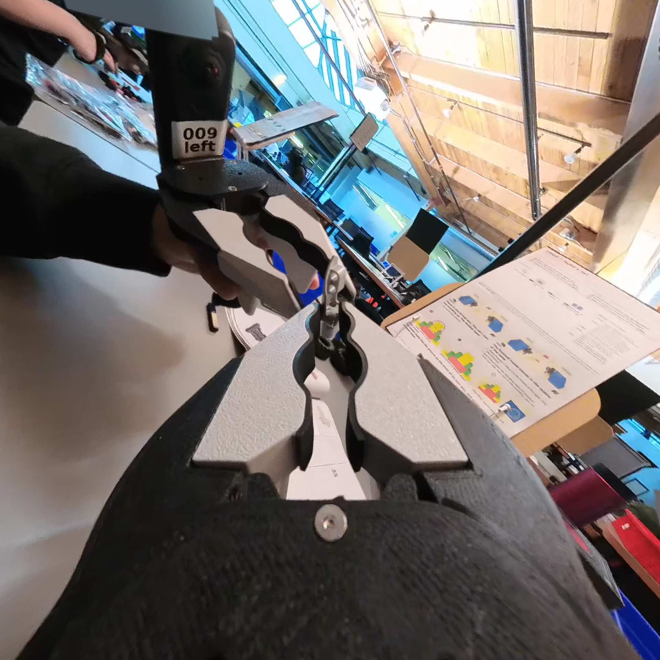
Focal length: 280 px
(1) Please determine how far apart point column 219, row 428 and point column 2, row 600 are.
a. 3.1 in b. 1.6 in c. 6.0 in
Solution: c. 6.0 in
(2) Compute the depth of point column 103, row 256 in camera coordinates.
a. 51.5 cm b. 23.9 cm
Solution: b. 23.9 cm
